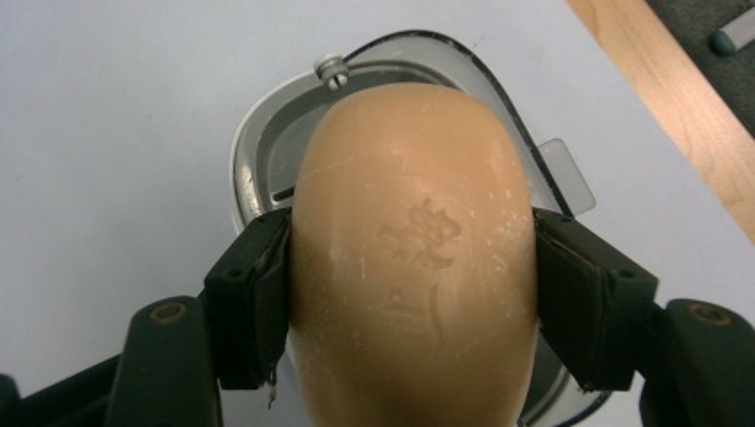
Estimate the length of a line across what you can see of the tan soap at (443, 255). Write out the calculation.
Actual size ≈ 5.3 cm
Opposite edges: (291, 255), (533, 255)
Size in pixels = 533 − 291 = 242 px
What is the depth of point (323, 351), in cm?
7.9
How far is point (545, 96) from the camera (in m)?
0.18
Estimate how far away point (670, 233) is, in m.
0.17
